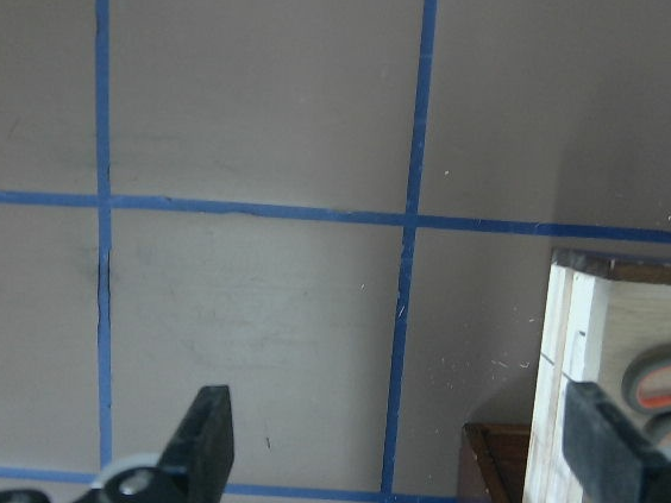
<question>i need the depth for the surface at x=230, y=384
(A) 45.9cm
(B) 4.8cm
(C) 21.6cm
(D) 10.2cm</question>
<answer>A</answer>
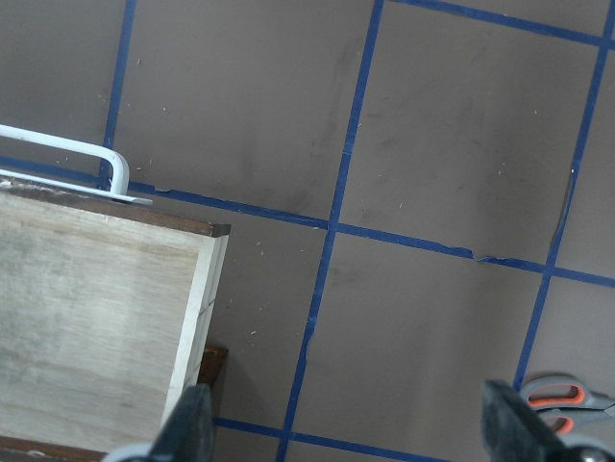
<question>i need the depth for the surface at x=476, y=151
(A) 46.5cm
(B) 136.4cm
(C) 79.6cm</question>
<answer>A</answer>
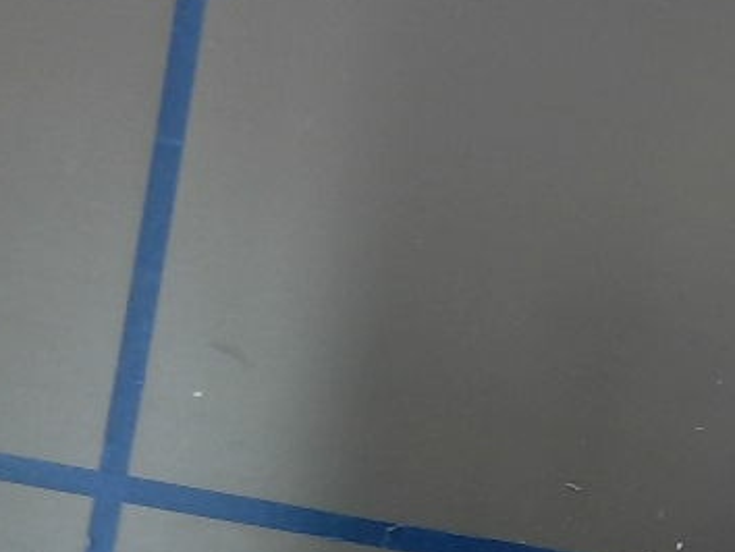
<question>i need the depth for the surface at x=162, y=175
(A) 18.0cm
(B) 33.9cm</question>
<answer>B</answer>
